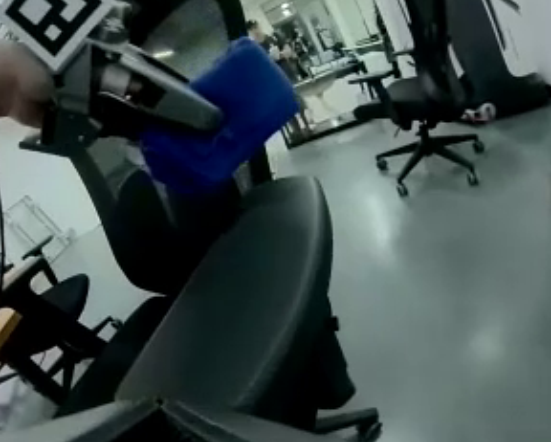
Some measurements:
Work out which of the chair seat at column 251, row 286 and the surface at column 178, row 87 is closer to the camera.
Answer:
the chair seat at column 251, row 286
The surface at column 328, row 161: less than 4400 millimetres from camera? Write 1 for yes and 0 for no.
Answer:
1
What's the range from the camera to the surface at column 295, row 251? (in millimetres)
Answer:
159 millimetres
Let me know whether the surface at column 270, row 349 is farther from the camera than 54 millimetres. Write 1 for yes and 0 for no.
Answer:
1
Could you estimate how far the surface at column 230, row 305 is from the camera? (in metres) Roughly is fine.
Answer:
0.14 metres
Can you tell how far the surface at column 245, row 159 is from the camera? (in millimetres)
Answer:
288 millimetres
